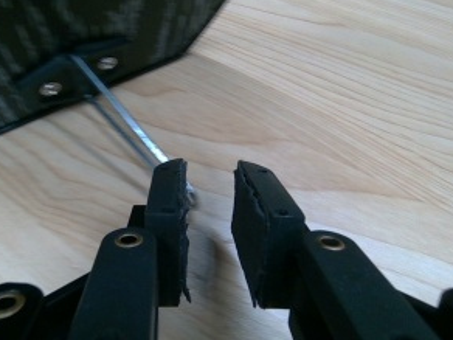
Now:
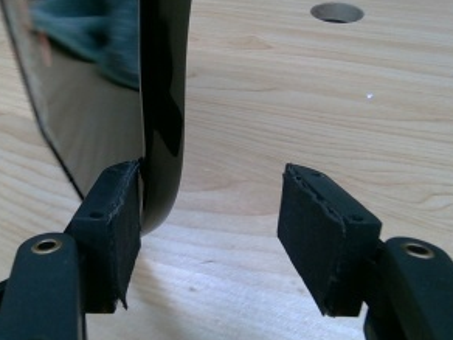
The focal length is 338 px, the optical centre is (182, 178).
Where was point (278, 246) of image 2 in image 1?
hidden
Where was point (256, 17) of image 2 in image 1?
out of view
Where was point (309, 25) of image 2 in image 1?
out of view
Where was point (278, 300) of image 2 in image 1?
hidden
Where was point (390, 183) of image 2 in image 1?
out of view
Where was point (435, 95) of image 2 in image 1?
out of view
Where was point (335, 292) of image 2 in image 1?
on the gripper
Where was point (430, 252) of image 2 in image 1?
on the gripper
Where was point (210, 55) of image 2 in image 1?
out of view
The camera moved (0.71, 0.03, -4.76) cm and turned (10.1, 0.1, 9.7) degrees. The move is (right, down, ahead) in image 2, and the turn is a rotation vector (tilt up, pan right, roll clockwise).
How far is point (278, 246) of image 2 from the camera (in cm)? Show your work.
In image 1: hidden, so can't triangulate
Depth ≈ 16.4 cm
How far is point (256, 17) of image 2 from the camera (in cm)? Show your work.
In image 1: out of view, so can't triangulate
Depth ≈ 33.6 cm
